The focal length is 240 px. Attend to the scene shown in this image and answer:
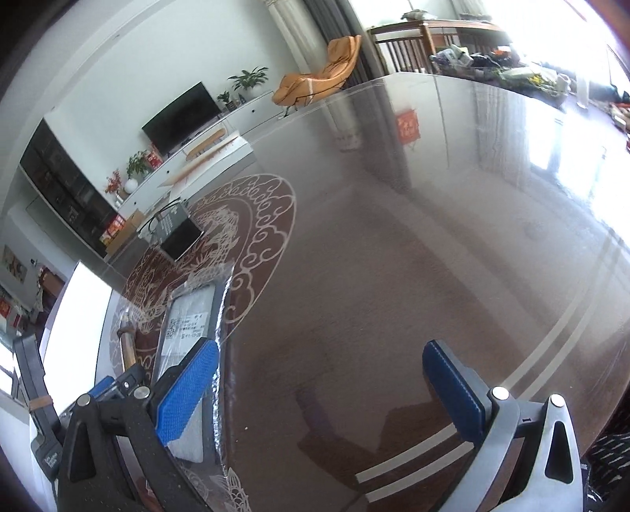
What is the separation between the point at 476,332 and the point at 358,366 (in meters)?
0.069

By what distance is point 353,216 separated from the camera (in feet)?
0.655

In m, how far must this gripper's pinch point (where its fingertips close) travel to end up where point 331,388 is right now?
0.031

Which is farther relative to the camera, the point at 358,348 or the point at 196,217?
the point at 196,217

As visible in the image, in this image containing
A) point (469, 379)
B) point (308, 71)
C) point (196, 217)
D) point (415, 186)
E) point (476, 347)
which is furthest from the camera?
point (308, 71)

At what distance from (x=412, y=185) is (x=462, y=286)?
0.109 metres

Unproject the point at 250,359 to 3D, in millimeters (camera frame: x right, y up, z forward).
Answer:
(-48, -62, 157)

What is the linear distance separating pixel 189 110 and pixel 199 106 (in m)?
0.119

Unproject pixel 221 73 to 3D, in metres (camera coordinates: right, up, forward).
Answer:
(-1.108, 2.243, 1.909)

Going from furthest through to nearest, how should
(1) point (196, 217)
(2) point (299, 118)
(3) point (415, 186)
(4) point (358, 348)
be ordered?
(2) point (299, 118)
(1) point (196, 217)
(3) point (415, 186)
(4) point (358, 348)

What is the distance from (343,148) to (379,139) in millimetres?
48

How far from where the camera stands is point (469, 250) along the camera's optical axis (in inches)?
5.47

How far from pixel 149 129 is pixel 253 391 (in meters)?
3.162

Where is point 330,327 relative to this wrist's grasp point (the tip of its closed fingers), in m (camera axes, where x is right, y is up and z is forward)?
(0.006, 0.000, 0.020)

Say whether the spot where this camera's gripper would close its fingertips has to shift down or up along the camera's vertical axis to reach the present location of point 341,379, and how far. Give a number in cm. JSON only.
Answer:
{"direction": "down", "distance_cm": 2.5}

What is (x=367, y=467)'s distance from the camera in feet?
0.297

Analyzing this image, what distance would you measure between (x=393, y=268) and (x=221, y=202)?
282 mm

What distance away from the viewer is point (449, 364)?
82 mm

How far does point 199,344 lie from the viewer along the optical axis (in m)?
0.097

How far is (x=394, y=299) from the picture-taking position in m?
0.143

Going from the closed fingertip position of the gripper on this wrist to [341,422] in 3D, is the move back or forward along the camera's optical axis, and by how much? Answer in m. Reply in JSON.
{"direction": "back", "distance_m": 0.018}

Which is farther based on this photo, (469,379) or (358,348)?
(358,348)

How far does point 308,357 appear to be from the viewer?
0.142 m

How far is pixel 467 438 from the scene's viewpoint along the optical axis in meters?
0.057

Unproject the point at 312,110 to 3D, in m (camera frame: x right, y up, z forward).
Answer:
(-0.014, 0.367, 0.468)

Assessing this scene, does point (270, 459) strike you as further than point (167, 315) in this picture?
No

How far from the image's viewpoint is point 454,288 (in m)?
0.130
